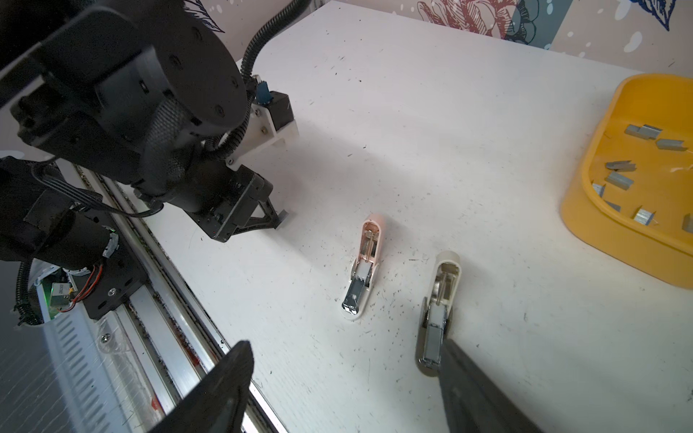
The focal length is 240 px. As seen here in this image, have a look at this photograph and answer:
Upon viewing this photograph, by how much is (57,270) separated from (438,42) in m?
0.771

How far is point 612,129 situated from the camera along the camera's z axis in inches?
13.74

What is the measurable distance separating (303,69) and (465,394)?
604mm

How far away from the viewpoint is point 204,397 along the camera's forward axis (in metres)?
0.066

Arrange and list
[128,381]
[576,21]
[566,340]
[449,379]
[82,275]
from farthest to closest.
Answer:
1. [576,21]
2. [82,275]
3. [128,381]
4. [566,340]
5. [449,379]

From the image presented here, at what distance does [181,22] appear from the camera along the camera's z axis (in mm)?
126

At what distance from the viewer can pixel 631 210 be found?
287 millimetres

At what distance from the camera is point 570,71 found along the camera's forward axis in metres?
0.429

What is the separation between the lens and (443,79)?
1.518 feet

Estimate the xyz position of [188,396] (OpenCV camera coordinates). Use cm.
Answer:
(-4.3, 4.7, 6.6)

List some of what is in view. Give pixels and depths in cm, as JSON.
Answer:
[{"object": "grey staple strip", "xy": [284, 215], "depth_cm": 35.0}]

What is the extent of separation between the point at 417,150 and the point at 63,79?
0.366 meters

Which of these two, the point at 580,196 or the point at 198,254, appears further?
the point at 198,254

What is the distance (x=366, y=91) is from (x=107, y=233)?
18.66 inches

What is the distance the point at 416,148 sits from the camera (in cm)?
38.4

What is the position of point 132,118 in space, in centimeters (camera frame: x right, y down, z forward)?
(-11.1, -4.6, 12.7)

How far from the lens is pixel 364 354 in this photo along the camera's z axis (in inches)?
9.92

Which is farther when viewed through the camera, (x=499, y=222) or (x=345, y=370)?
(x=499, y=222)
